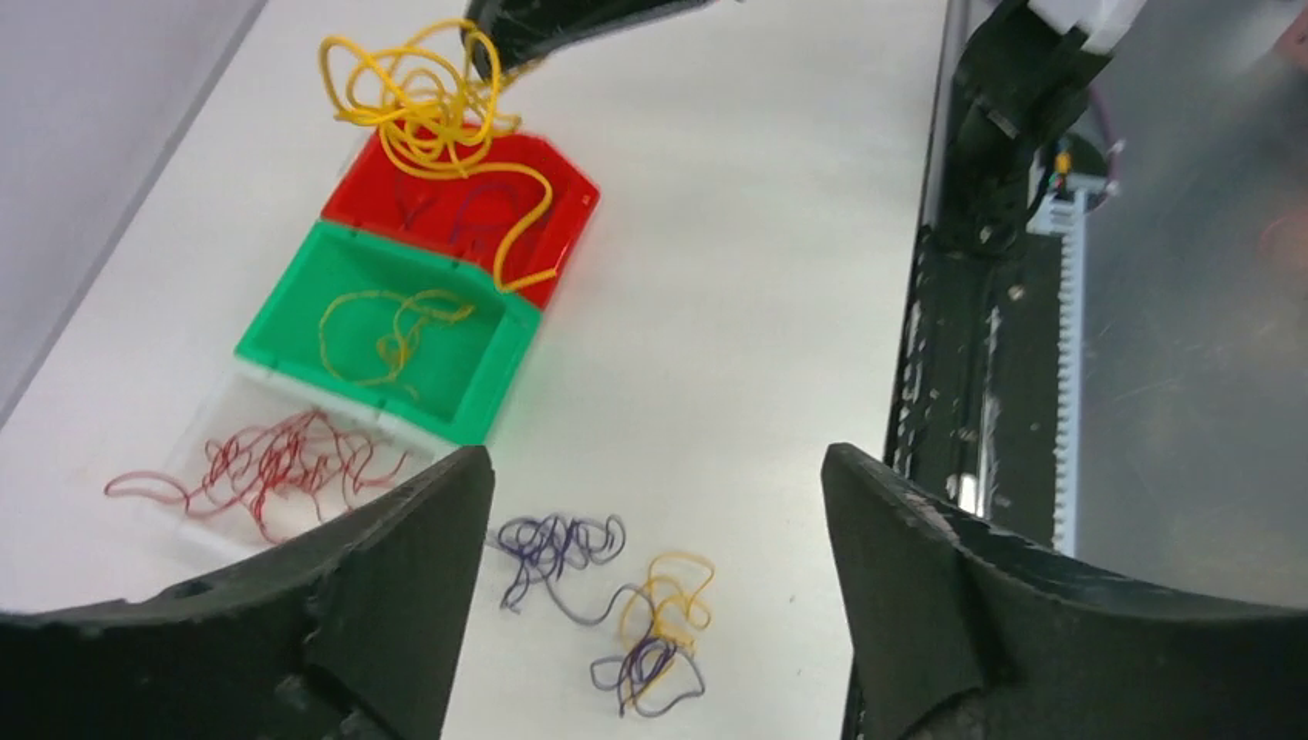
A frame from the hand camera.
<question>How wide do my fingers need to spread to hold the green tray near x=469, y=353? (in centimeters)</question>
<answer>11.8 cm</answer>
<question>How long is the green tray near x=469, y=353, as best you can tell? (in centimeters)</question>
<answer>18.5 cm</answer>
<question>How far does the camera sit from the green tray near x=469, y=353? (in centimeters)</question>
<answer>54.1 cm</answer>
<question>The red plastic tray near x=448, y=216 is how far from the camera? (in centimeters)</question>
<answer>59.1 cm</answer>
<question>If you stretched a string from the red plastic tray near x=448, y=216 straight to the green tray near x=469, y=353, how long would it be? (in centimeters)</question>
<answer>13.7 cm</answer>
